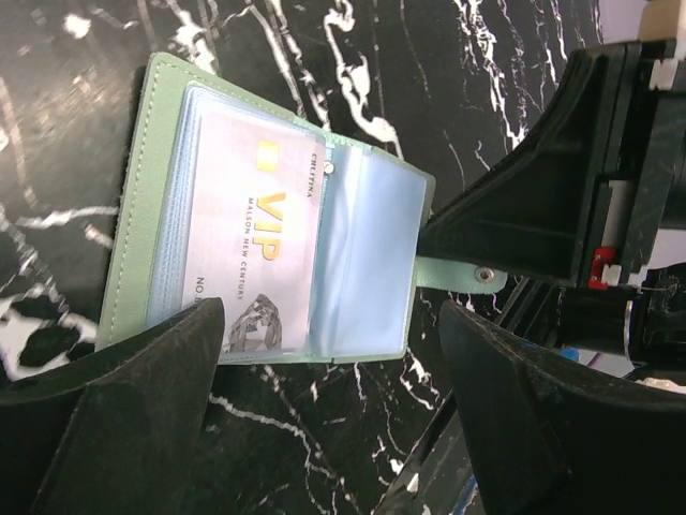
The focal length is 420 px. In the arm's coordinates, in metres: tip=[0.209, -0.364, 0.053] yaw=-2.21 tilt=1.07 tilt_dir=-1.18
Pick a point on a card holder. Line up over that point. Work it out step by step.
Card holder: pixel (375, 204)
Where the gripper would land: (283, 304)
Gap right in the image ≈ 0.049 m
Gap up in the image ≈ 0.043 m
Image right, in the arm's axes = (cos(yaw), sin(yaw)) = (cos(-2.21), sin(-2.21)) = (-0.597, -0.803)
Image up, in the arm's axes = (-sin(yaw), cos(yaw)) = (0.803, -0.597)
Move = gap right · image right + gap up · image up = 0.049 · (-0.597, -0.803) + 0.043 · (0.803, -0.597) = (0.005, -0.065) m
Goal = tip + move = (0.209, -0.364) + (0.005, -0.065) = (0.214, -0.429) m
Length of the move = √(0.005² + (-0.065)²) = 0.065 m
Lined up already (within 0.02 m)? 0.065 ≥ 0.02, so no
